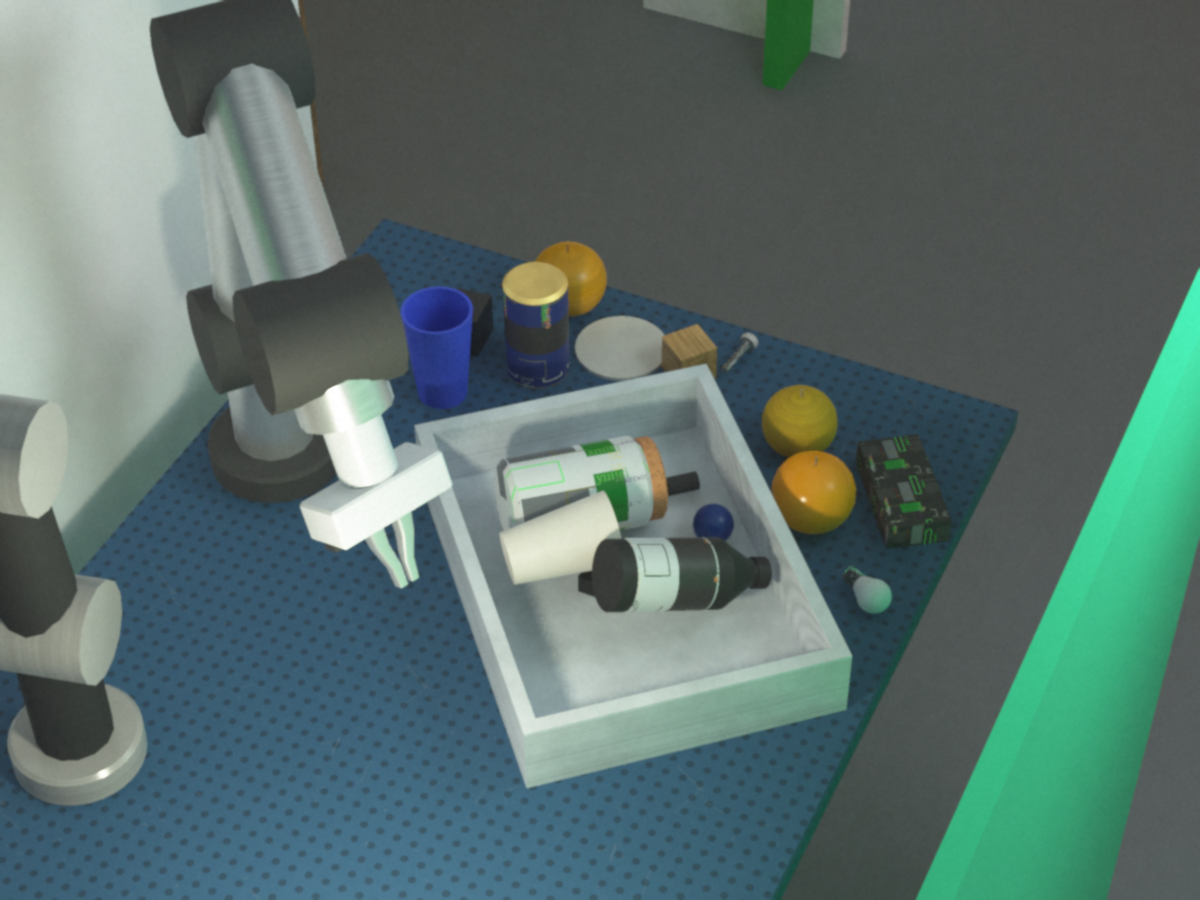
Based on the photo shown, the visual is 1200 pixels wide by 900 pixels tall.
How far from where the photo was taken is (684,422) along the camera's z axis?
233.1cm

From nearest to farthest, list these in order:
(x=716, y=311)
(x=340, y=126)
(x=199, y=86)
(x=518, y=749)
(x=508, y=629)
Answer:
(x=199, y=86) < (x=518, y=749) < (x=508, y=629) < (x=716, y=311) < (x=340, y=126)

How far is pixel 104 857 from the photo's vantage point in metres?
1.971

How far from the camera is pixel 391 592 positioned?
2.187m

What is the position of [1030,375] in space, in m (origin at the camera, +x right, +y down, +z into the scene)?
(0.686, -0.119, 3.665)

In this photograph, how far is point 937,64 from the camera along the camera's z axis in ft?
14.026

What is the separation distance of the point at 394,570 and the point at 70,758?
1.147ft

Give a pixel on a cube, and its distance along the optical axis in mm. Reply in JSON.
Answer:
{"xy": [688, 350], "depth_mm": 2366}

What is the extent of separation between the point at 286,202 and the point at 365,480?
0.758 ft

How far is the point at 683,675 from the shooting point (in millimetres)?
2107

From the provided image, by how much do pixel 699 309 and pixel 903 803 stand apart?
103.3cm

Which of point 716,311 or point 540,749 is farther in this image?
point 716,311

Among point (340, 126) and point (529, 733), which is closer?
point (529, 733)

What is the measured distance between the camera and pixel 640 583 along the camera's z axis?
2053 millimetres

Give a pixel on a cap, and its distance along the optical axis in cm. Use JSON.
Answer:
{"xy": [683, 483], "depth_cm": 226.2}

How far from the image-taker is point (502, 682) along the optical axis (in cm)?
202.8

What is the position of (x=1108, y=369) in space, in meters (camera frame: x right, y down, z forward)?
(0.812, -0.129, 3.674)

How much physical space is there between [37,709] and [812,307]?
2058 millimetres

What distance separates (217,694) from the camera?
2.099 m
